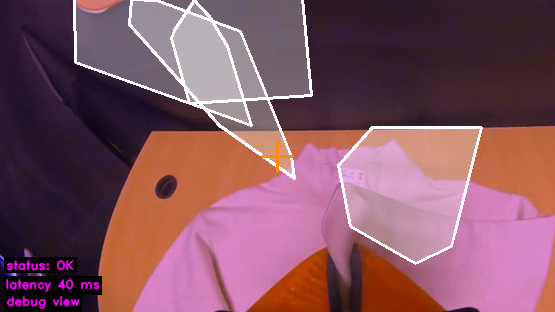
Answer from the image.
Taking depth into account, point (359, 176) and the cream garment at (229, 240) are 227 mm apart.
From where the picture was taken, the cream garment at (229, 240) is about 372 mm away.
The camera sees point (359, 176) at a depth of 372 mm.
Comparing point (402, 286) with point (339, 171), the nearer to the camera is point (402, 286).
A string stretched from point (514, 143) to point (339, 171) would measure 331 mm.
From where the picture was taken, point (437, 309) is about 69 mm away.
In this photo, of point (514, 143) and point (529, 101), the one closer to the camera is point (529, 101).
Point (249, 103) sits 448 mm from the camera.
